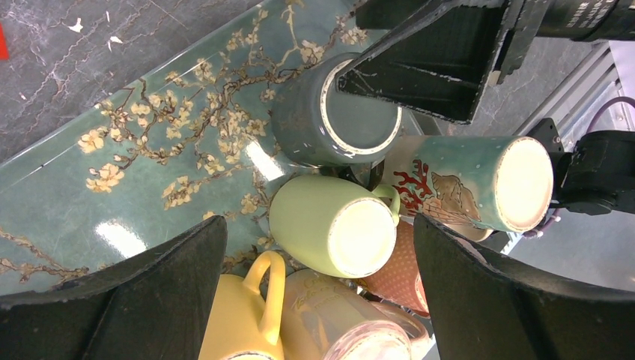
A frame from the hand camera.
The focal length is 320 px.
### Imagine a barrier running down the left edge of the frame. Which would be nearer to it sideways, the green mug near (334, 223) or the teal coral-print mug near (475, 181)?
the green mug

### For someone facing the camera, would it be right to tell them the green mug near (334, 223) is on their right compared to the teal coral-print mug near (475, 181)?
yes

